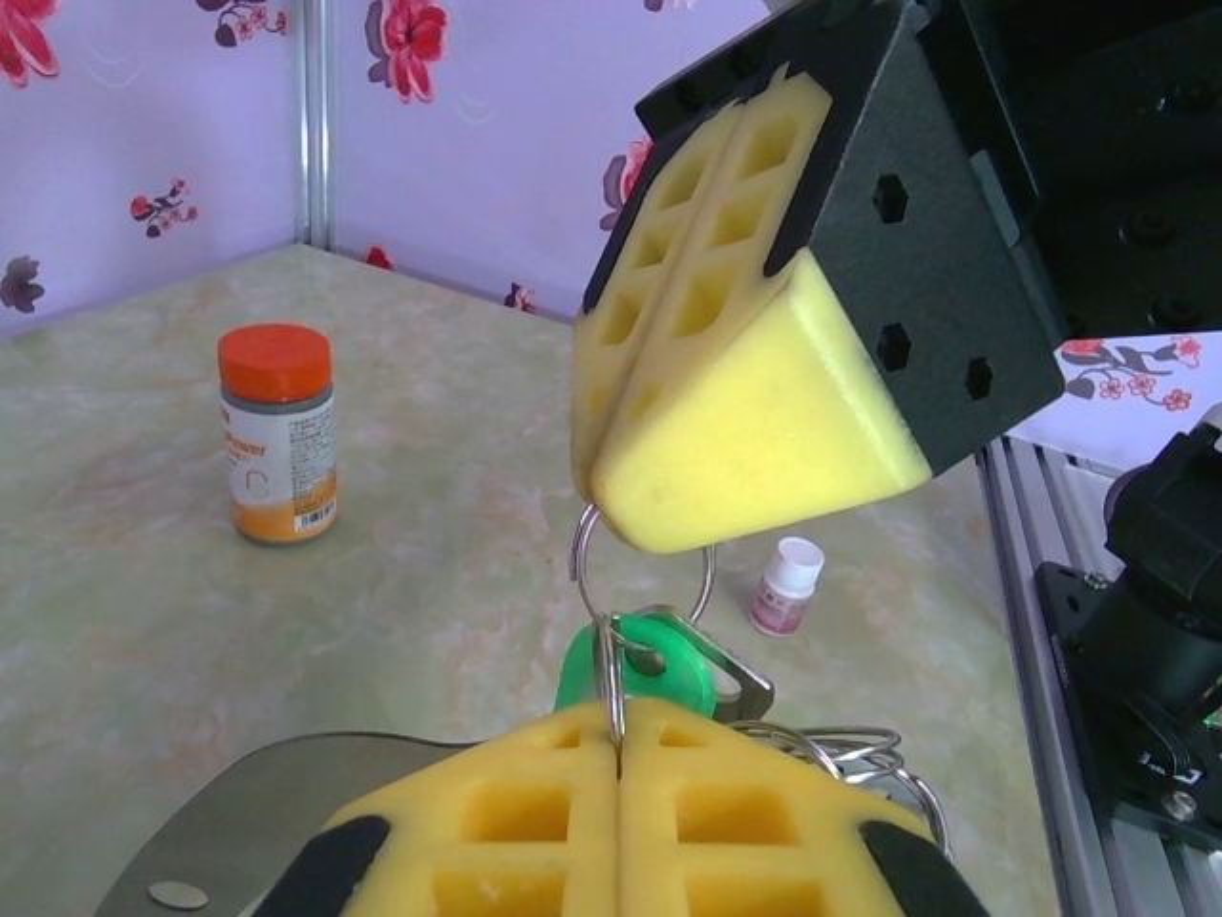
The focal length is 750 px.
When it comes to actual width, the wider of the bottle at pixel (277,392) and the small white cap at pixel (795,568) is the bottle.
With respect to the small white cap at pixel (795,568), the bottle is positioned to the left in the frame.
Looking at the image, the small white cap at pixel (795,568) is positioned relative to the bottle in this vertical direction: down.
